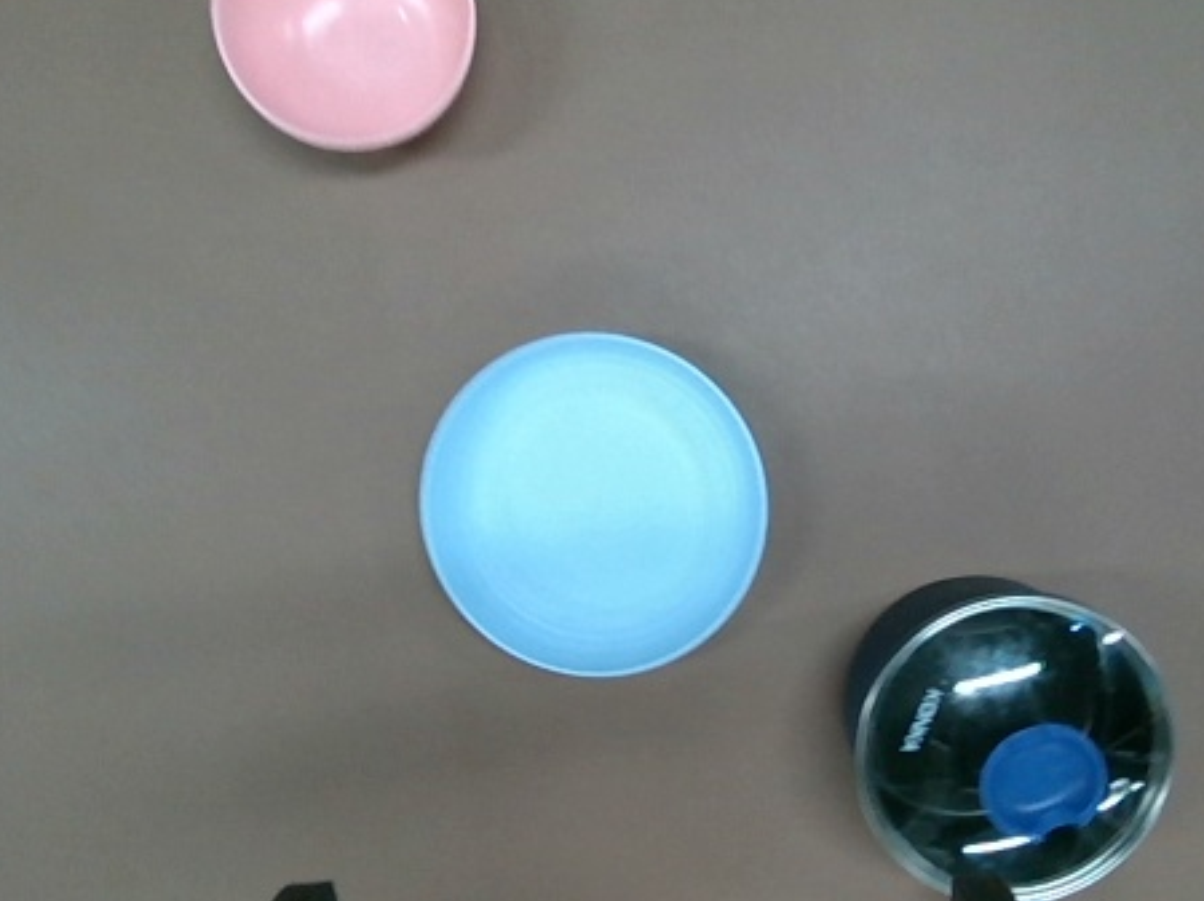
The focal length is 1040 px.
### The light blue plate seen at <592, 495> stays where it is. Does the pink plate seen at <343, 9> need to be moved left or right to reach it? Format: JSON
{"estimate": "right"}

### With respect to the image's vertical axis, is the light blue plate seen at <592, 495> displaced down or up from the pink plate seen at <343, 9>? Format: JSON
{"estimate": "down"}

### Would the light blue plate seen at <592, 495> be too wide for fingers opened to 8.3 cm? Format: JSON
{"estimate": true}

